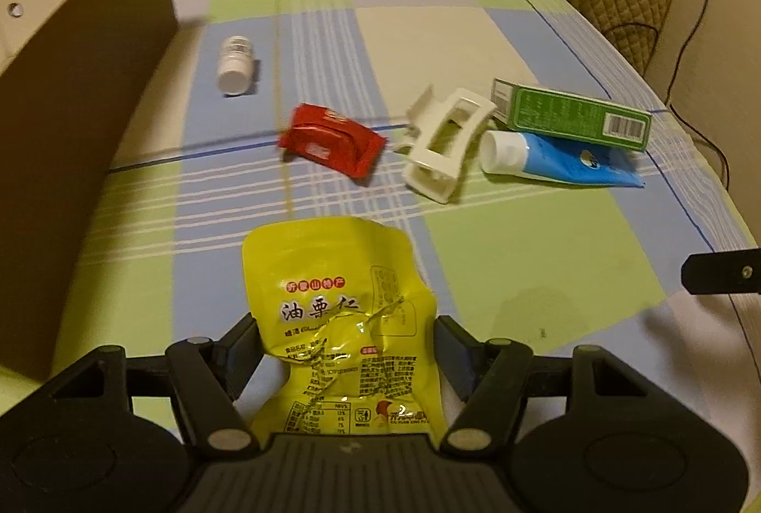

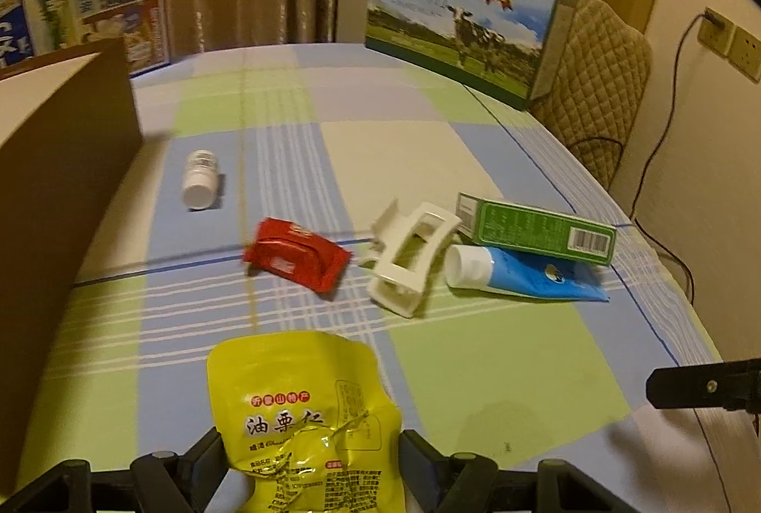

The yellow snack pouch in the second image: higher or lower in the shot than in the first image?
Lower.
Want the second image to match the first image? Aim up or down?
Down.
